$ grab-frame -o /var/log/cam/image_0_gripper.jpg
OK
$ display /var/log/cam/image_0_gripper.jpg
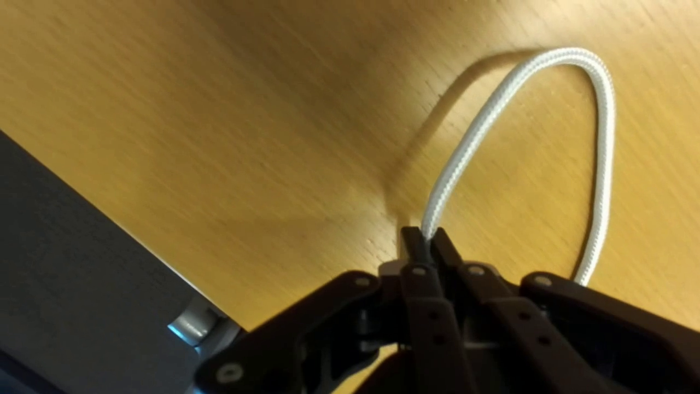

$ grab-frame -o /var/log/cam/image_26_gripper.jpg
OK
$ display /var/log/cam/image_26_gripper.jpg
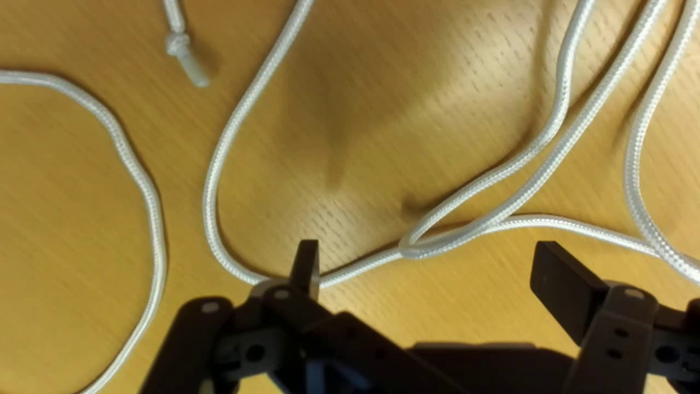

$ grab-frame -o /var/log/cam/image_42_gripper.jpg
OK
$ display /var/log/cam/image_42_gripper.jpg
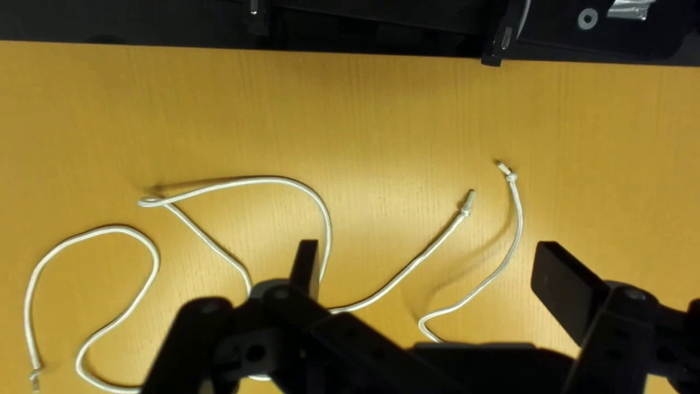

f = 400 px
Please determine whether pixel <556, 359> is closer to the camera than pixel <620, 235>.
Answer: Yes.
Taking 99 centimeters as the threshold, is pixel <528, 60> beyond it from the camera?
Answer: No.
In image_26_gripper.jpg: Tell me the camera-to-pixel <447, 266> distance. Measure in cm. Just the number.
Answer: 22.2
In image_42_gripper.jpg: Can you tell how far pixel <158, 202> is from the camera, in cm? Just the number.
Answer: 41.8
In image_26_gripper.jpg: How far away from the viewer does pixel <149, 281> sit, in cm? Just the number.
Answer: 23.1
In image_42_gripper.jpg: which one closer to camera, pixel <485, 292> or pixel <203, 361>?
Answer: pixel <203, 361>
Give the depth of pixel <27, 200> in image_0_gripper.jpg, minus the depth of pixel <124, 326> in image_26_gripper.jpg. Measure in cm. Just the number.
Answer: 88.8
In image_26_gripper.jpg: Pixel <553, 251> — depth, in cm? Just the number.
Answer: 14.5
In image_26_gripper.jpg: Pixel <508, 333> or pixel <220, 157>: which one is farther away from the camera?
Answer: pixel <508, 333>
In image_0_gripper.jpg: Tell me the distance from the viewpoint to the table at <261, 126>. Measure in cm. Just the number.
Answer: 18.1
